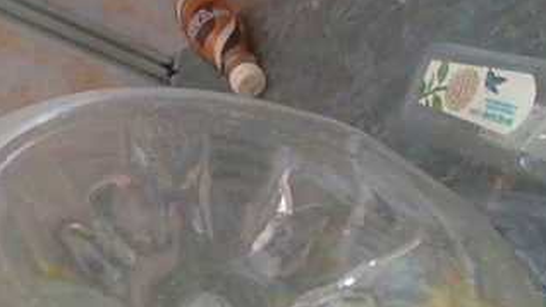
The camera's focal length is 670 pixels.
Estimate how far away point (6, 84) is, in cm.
81.0
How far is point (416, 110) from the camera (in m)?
0.380
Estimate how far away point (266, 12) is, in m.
0.699
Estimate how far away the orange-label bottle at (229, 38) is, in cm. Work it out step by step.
True size ≈ 4.8 cm
Opposite edges: (203, 55), (244, 29)
Size in pixels = √((244 − 203)² + (55 − 29)²) = 49 px
Distance from the camera = focal length × true size / size in pixels = 670 × 4.8 / 49 = 65.6 cm
